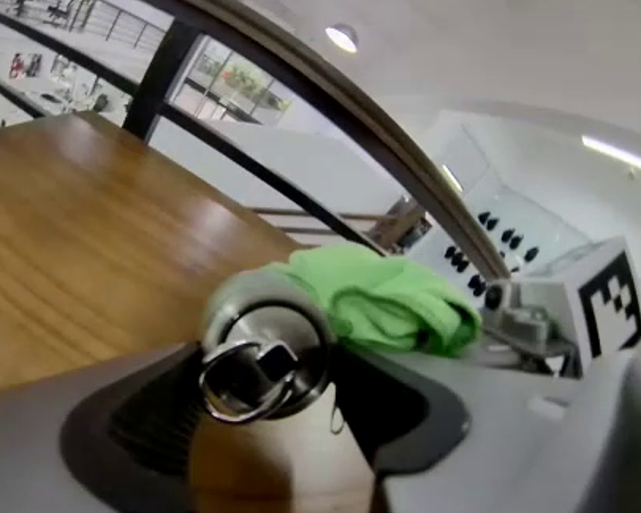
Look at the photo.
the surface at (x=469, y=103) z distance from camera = 204 cm
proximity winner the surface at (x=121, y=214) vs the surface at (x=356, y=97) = the surface at (x=121, y=214)
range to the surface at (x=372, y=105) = 39 cm
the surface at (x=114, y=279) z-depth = 15 cm
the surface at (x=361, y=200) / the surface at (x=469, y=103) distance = 154 cm
